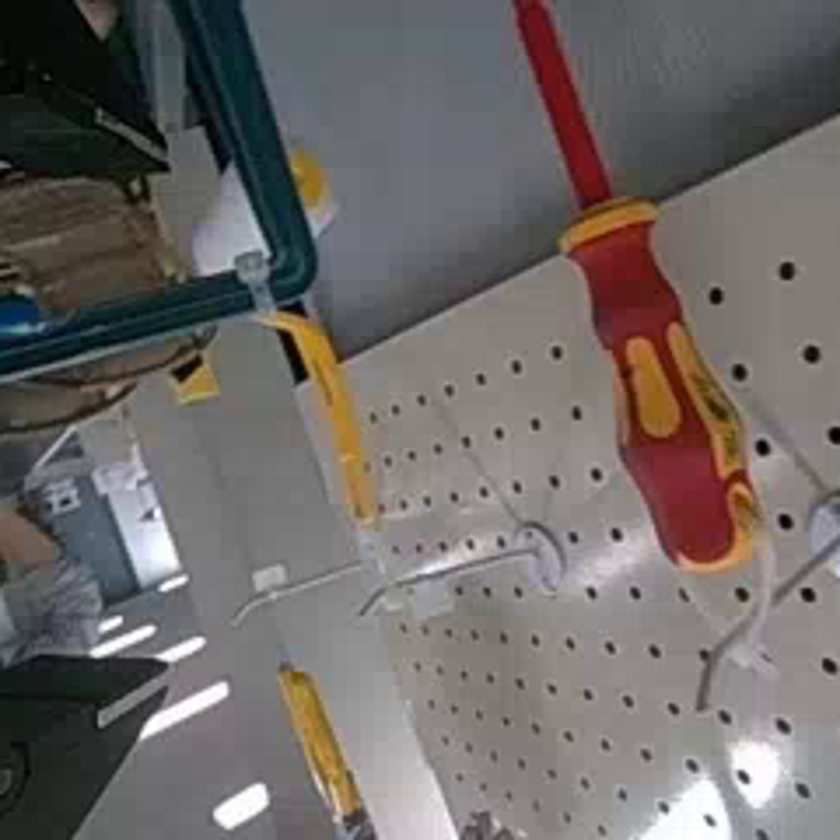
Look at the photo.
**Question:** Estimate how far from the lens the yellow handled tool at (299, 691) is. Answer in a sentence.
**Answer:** Seen from the camera, the yellow handled tool at (299, 691) lies at a depth of 0.455 metres.

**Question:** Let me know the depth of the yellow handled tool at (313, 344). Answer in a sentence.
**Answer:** The range from the camera to the yellow handled tool at (313, 344) is 0.328 metres.

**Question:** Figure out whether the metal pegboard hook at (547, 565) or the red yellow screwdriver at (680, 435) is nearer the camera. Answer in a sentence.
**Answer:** Comparing the red yellow screwdriver at (680, 435) with the metal pegboard hook at (547, 565), the nearer to the camera is the red yellow screwdriver.

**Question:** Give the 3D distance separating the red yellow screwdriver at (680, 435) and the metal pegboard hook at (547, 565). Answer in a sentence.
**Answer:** Going straight from the red yellow screwdriver at (680, 435) to the metal pegboard hook at (547, 565) covers 0.208 metres.

